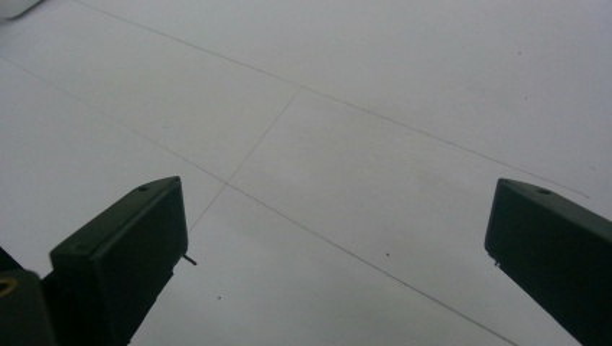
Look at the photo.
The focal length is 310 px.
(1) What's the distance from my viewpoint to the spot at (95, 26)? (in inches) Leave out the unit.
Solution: 12.1
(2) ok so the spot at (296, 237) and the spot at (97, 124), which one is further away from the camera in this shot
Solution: spot at (97, 124)
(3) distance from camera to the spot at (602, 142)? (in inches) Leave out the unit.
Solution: 7.5
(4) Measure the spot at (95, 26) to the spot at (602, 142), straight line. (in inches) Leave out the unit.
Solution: 16.7
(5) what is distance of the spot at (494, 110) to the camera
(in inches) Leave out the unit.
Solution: 8.2
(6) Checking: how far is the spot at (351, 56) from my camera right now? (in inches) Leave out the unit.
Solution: 9.7
